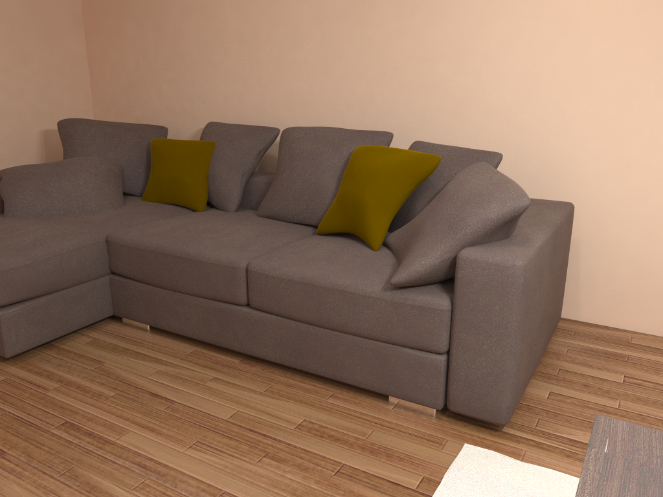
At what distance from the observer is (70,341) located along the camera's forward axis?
3.16 metres

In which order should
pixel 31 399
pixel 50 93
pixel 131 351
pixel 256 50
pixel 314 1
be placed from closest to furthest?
1. pixel 31 399
2. pixel 131 351
3. pixel 314 1
4. pixel 256 50
5. pixel 50 93

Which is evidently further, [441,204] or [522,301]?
[441,204]

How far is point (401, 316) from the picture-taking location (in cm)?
238

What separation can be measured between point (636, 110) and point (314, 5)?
209cm

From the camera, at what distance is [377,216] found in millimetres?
2839

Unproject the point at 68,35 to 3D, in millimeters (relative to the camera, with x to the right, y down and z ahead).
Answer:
(-2225, -1808, 4866)

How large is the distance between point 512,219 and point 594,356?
48.7 inches

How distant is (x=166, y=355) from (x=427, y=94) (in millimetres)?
2196

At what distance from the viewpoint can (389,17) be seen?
11.8 ft

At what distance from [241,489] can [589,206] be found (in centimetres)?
244

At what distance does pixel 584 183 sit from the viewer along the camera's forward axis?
3257 mm

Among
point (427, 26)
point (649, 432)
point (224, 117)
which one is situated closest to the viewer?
point (649, 432)

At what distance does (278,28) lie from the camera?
4011mm

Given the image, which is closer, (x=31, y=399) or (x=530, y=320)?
(x=530, y=320)

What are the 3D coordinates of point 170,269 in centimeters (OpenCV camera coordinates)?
(-85, 11, 302)

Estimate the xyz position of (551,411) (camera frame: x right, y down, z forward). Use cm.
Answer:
(96, 71, 250)

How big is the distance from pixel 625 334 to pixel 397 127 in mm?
1848

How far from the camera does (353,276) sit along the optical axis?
8.32 ft

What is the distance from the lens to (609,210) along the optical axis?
3.23m

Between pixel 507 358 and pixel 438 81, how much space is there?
6.46 ft

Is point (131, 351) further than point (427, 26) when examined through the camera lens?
No

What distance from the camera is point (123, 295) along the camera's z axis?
3282mm
